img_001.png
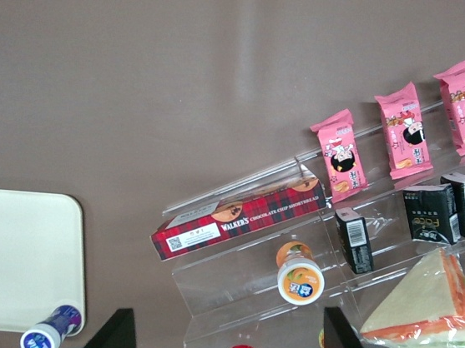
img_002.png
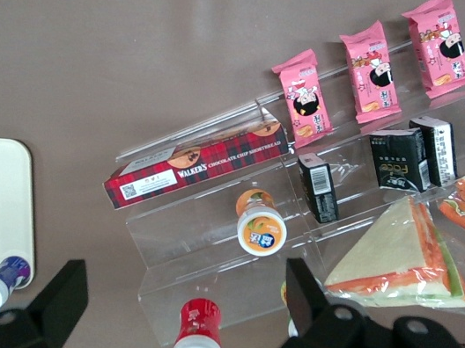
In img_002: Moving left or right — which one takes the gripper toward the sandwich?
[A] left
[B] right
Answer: [B]
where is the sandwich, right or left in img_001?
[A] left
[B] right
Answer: [B]
